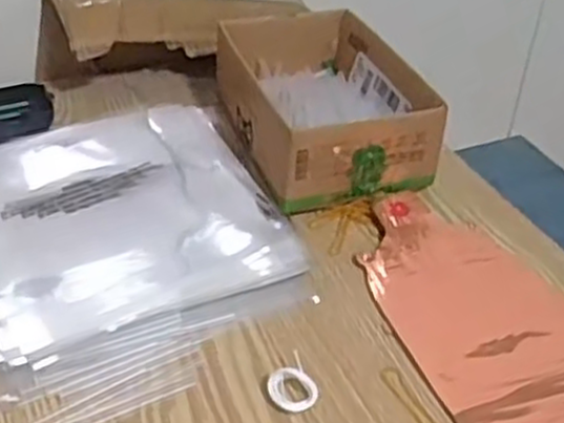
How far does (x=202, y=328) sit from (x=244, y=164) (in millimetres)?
164

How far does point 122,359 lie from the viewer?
475mm

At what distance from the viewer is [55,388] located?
45.4 cm

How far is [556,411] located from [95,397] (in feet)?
0.847

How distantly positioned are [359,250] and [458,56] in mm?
612

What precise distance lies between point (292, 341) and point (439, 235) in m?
0.148

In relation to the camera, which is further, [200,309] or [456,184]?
[456,184]

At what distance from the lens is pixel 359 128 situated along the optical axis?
555 millimetres

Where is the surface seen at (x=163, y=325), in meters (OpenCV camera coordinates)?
(-0.072, 0.070, 0.494)

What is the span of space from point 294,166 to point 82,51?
229mm

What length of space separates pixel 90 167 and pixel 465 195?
0.943ft

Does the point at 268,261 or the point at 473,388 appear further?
the point at 268,261

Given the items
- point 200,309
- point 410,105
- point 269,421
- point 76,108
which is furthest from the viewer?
point 76,108

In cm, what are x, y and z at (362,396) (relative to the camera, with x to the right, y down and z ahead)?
(4.7, 10.6, 46.3)

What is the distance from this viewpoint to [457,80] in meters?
1.115

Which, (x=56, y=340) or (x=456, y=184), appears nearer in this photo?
(x=56, y=340)

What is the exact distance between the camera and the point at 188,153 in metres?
0.620

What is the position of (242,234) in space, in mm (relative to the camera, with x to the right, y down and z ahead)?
(-27, 16, 542)

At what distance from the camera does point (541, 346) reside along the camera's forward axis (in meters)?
0.489

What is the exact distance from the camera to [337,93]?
67.7 cm

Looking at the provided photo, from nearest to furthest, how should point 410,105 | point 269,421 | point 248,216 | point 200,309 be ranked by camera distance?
1. point 269,421
2. point 200,309
3. point 248,216
4. point 410,105

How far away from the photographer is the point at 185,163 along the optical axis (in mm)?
612

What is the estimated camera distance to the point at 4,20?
754mm
